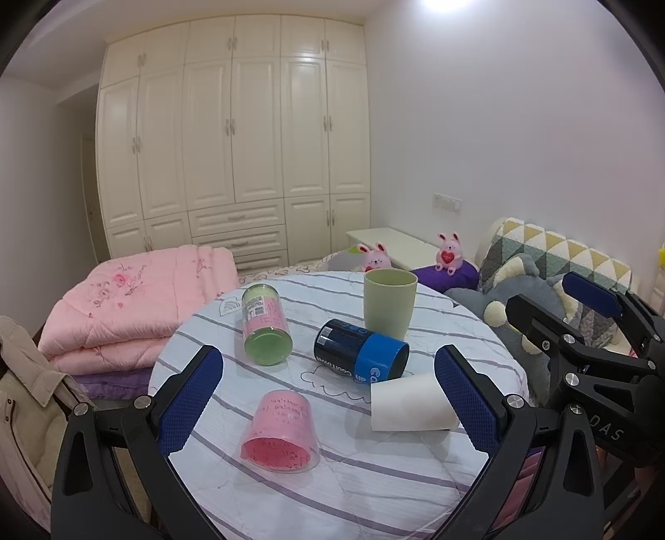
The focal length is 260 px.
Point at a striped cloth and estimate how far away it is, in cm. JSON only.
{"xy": [375, 484], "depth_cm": 17.1}
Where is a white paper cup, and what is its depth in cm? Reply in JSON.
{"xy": [407, 403], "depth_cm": 21.0}
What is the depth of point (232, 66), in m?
1.42
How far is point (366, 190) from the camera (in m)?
2.22
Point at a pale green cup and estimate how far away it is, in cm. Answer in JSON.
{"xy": [389, 295], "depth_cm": 33.1}
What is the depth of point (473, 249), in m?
1.26
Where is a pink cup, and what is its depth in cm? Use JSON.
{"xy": [280, 441], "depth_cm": 18.2}
